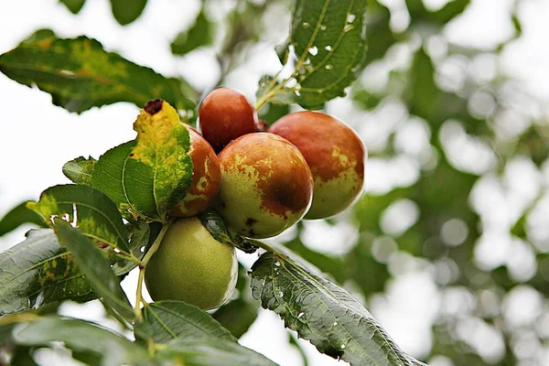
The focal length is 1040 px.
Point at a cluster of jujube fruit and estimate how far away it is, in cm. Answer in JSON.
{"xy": [252, 190], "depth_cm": 33.6}
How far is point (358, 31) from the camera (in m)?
0.387
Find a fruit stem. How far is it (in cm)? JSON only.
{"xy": [144, 267], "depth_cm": 31.8}
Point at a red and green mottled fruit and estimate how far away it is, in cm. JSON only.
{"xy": [327, 158], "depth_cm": 36.7}
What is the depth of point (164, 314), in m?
0.296
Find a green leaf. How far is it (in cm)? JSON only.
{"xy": [148, 165], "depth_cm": 31.5}
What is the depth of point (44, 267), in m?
0.326
